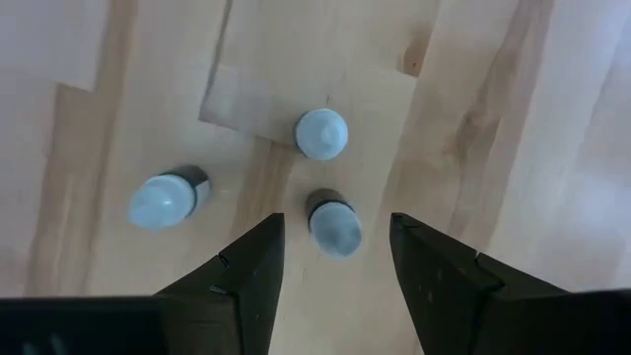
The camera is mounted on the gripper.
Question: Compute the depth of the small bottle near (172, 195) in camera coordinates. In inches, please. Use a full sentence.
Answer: Seen from the camera, the small bottle near (172, 195) lies at a depth of 4.0 inches.

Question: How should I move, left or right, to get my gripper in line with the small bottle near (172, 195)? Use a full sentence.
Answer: Relative to the gripper, the small bottle near (172, 195) is on the left.

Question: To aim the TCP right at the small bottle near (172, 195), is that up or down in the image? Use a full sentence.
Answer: Judging by the wrist camera, the tool tip reaches alignment with the small bottle near (172, 195) by moving up.

